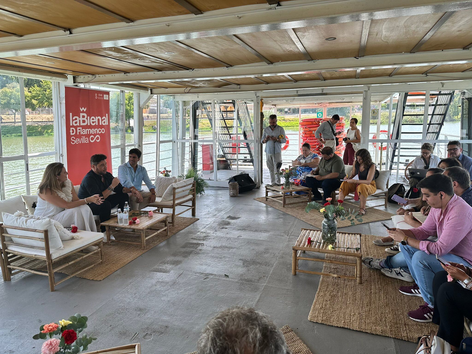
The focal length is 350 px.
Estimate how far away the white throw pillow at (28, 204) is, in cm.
487.1
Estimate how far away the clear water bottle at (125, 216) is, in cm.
494.9
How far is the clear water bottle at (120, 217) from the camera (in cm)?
496.1
